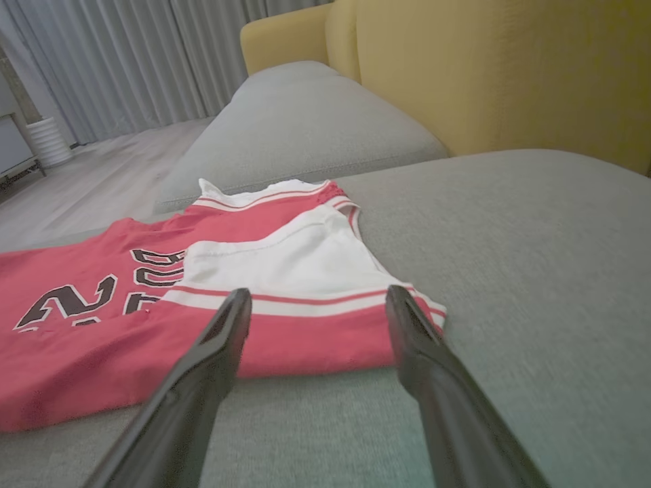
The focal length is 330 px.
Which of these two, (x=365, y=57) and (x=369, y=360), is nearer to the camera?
(x=369, y=360)

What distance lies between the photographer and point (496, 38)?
480 mm

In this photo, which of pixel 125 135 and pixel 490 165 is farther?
pixel 125 135

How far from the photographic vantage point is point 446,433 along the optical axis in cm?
6.6

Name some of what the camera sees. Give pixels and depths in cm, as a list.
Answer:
- yellow backrest (524, 75): 48.2 cm
- garment (150, 324): 18.1 cm

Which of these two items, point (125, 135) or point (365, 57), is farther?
point (125, 135)

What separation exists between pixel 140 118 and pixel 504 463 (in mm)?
4103

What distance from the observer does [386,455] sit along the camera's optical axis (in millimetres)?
137

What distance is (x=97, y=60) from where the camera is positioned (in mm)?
3150

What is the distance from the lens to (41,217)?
1699 mm

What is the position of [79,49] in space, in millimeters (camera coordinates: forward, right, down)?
(3087, -2293, -1813)

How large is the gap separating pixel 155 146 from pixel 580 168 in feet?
9.62

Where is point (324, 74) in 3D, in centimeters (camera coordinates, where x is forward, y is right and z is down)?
(153.6, -0.6, -74.7)

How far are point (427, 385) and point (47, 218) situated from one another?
2.17 meters

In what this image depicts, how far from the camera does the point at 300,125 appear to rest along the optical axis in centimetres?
72.5

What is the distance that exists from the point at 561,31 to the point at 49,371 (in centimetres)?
63.3

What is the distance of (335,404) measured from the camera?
0.16m

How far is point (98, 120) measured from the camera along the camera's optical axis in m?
3.39
